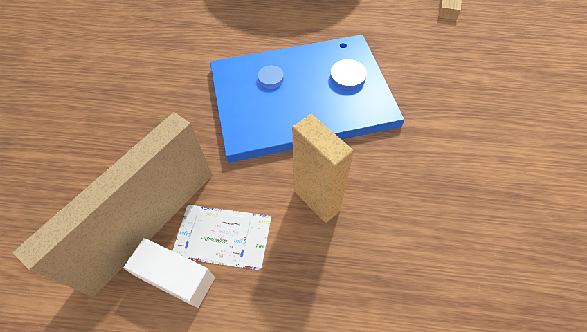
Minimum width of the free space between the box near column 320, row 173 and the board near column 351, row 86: 4 centimeters
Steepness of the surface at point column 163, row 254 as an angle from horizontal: 0°
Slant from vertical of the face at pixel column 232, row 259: 90°
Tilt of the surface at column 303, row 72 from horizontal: 0°
